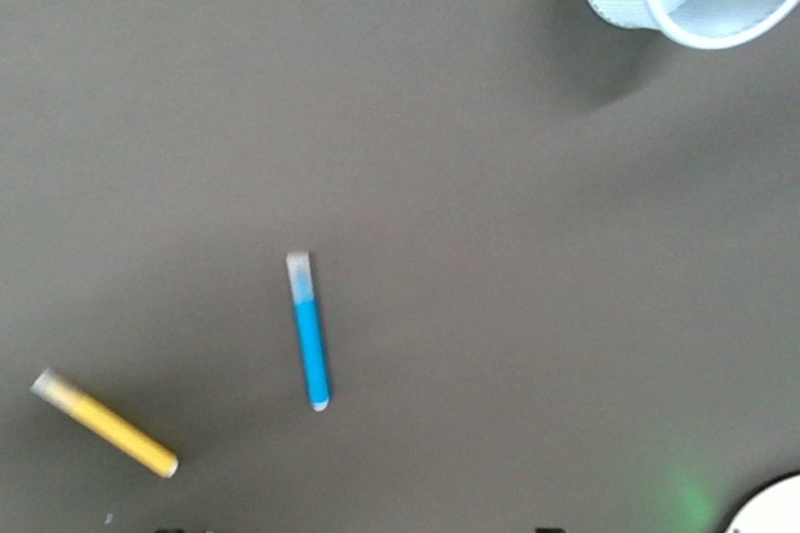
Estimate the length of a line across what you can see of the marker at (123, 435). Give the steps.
Actual size ~ 12.9 cm
Endpoints: (38, 378), (175, 470)
Size in pixels = sqrt((175 - 38)**2 + (470 - 378)**2) = 165 px
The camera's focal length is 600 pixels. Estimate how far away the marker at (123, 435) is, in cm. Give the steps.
Depth = focal length * actual size / size in pixels = 600 * 12.9 / 165 = 46.9 cm
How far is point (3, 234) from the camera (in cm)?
40.3
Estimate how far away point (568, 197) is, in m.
0.42
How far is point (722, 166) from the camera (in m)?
0.42
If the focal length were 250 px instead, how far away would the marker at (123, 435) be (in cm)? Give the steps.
Depth = focal length * actual size / size in pixels = 250 * 12.9 / 165 = 19.5 cm
